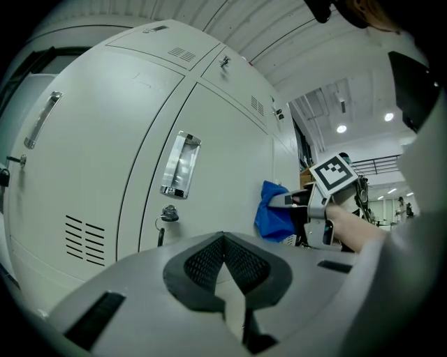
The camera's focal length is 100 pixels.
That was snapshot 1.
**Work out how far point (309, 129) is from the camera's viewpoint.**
424.6 cm

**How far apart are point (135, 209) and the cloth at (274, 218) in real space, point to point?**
25.7 cm

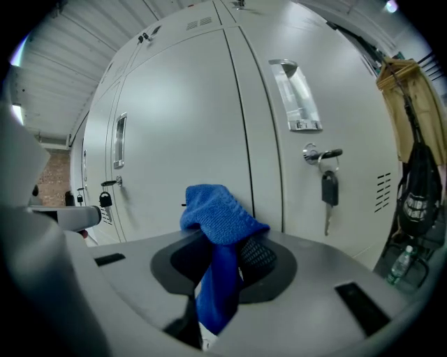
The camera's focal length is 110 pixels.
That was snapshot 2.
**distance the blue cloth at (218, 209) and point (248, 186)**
4.6 cm

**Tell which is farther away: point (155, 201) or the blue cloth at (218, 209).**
point (155, 201)

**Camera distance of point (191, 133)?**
11.9 cm

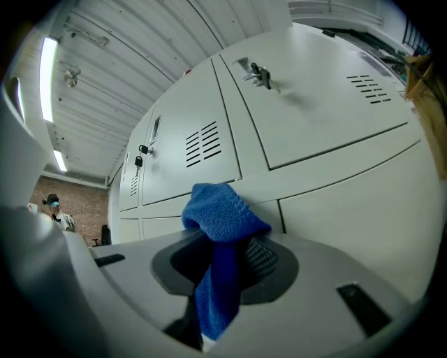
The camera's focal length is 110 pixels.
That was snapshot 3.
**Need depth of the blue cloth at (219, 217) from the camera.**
8.4 cm

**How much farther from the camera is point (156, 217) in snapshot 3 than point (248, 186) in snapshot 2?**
7.2 cm

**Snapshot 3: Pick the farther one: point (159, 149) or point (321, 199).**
point (159, 149)

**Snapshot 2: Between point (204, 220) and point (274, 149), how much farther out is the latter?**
2.2 cm

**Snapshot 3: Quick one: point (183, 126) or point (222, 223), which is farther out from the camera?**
point (183, 126)

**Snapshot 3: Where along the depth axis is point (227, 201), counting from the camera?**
9.1 cm

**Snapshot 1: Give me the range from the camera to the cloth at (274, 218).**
21.6 cm

